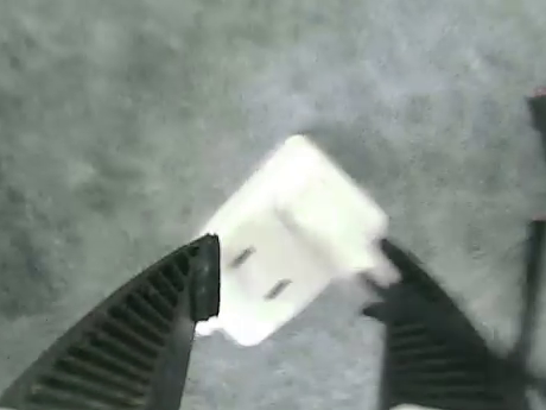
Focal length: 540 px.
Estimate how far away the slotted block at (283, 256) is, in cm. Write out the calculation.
True span ≈ 4.2 cm
Edge pixels: (247, 180), (306, 305)
Span in pixels = √((306 − 247)² + (305 − 180)²) = 138 px
Distance from the camera = focal length × true span / span in pixels = 540 × 4.2 / 138 = 16.4 cm
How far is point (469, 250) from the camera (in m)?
0.155
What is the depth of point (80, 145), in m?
0.155
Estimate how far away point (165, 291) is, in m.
0.110
